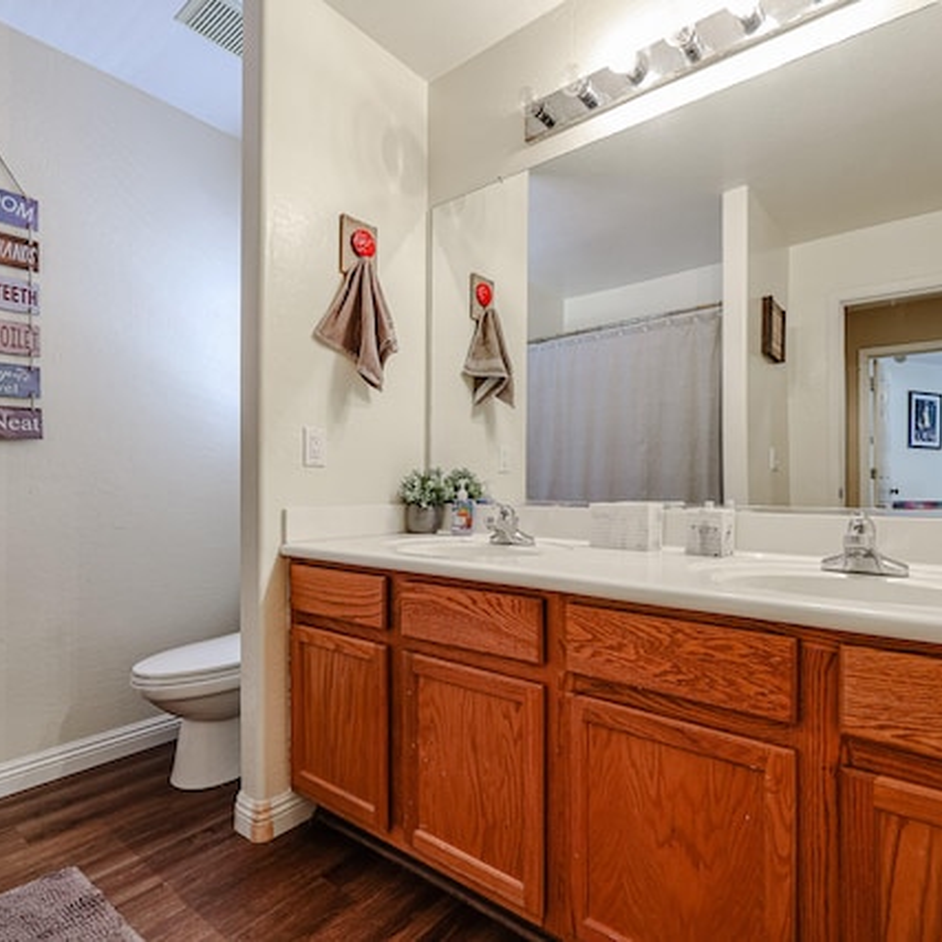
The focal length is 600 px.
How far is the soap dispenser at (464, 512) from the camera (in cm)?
198.5
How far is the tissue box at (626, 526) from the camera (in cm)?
153.7
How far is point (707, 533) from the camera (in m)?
1.427
